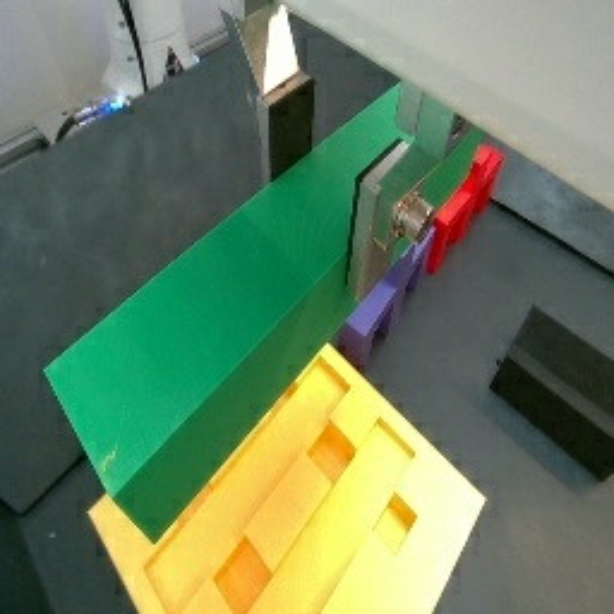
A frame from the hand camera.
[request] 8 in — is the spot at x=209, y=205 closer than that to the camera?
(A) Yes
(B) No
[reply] B
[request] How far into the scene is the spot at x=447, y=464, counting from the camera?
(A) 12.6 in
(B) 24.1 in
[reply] A
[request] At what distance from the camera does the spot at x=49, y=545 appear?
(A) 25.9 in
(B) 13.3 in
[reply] B
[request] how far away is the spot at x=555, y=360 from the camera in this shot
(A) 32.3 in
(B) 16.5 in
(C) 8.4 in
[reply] B
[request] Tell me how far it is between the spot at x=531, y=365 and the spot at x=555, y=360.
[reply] 1.0 in
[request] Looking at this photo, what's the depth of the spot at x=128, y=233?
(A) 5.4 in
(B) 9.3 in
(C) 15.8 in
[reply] C
